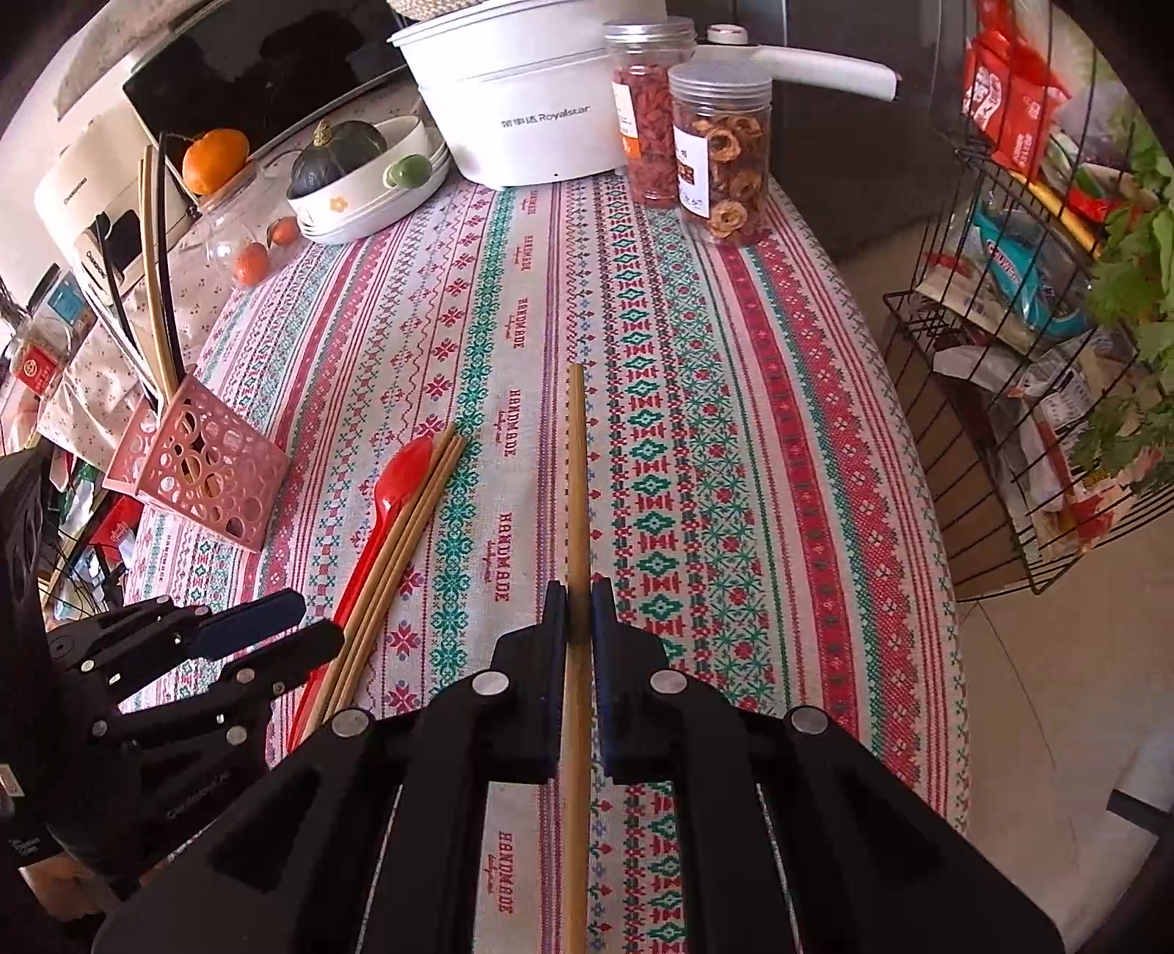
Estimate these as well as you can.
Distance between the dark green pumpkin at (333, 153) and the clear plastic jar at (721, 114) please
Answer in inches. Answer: approximately 13.0 inches
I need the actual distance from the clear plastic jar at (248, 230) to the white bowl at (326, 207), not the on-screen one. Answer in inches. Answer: approximately 5.9 inches
